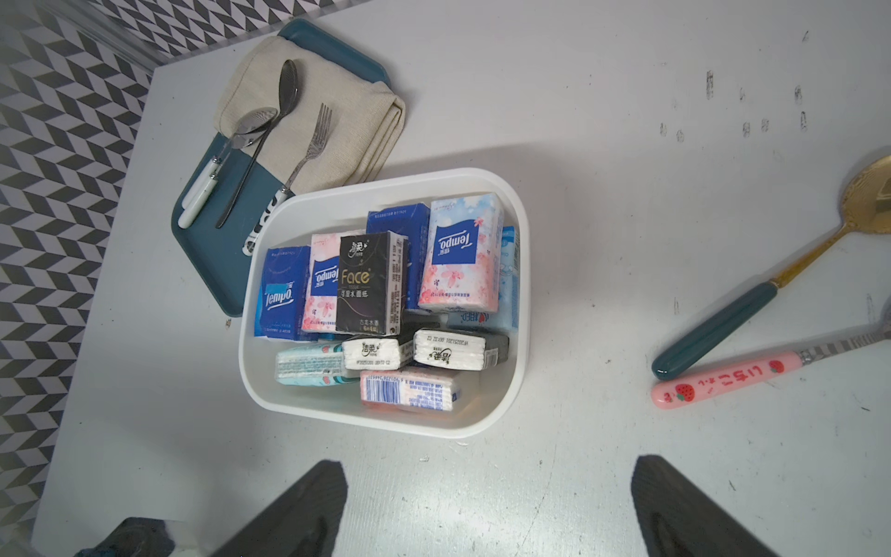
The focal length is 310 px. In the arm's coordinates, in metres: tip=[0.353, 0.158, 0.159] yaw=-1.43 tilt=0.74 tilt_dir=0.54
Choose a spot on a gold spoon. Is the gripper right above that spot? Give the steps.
Gold spoon: pixel (713, 333)
Where the gripper would land: (537, 402)
Offset right in the picture ≈ 0.113 m
Offset up in the picture ≈ 0.046 m
Picture right, in the arm's axes = (cos(yaw), sin(yaw)) = (cos(-1.43), sin(-1.43)) = (0.140, -0.990)
Picture up, in the arm's axes = (-sin(yaw), cos(yaw)) = (0.990, 0.140)
Move = offset right × picture right + offset up × picture up = 0.113 × (0.140, -0.990) + 0.046 × (0.990, 0.140) = (0.061, -0.105) m
Goal = tip + move = (0.353, 0.158) + (0.061, -0.105) = (0.414, 0.053) m
Length of the move = √(0.061² + (-0.105)²) = 0.121 m
Lined up (within 0.02 m)? 0.121 ≥ 0.02, so no
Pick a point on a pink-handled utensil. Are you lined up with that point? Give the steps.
Pink-handled utensil: pixel (722, 381)
Where the gripper would land: (537, 402)
Offset right in the picture ≈ 0.113 m
Offset up in the picture ≈ 0.018 m
Picture right, in the arm's axes = (cos(yaw), sin(yaw)) = (cos(-1.43), sin(-1.43)) = (0.140, -0.990)
Picture up, in the arm's axes = (-sin(yaw), cos(yaw)) = (0.990, 0.140)
Move = offset right × picture right + offset up × picture up = 0.113 × (0.140, -0.990) + 0.018 × (0.990, 0.140) = (0.034, -0.109) m
Goal = tip + move = (0.353, 0.158) + (0.034, -0.109) = (0.387, 0.049) m
Length of the move = √(0.034² + (-0.109)²) = 0.114 m
Lined up (within 0.02 m)? 0.114 ≥ 0.02, so no
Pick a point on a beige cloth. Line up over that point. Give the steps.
Beige cloth: pixel (356, 140)
Where the gripper would land: (537, 402)
Offset right in the picture ≈ -0.161 m
Offset up in the picture ≈ 0.226 m
Picture right, in the arm's axes = (cos(yaw), sin(yaw)) = (cos(-1.43), sin(-1.43)) = (0.140, -0.990)
Picture up, in the arm's axes = (-sin(yaw), cos(yaw)) = (0.990, 0.140)
Move = offset right × picture right + offset up × picture up = -0.161 × (0.140, -0.990) + 0.226 × (0.990, 0.140) = (0.201, 0.191) m
Goal = tip + move = (0.353, 0.158) + (0.201, 0.191) = (0.554, 0.349) m
Length of the move = √(0.201² + 0.191²) = 0.277 m
Lined up before moving (within 0.02 m)? 0.277 ≥ 0.02, so no
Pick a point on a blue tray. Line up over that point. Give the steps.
Blue tray: pixel (212, 270)
Where the gripper would land: (537, 402)
Offset right in the picture ≈ -0.386 m
Offset up in the picture ≈ 0.127 m
Picture right, in the arm's axes = (cos(yaw), sin(yaw)) = (cos(-1.43), sin(-1.43)) = (0.140, -0.990)
Picture up, in the arm's axes = (-sin(yaw), cos(yaw)) = (0.990, 0.140)
Move = offset right × picture right + offset up × picture up = -0.386 × (0.140, -0.990) + 0.127 × (0.990, 0.140) = (0.072, 0.400) m
Goal = tip + move = (0.353, 0.158) + (0.072, 0.400) = (0.425, 0.558) m
Length of the move = √(0.072² + 0.400²) = 0.406 m
Lined up before moving (within 0.02 m)? 0.406 ≥ 0.02, so no
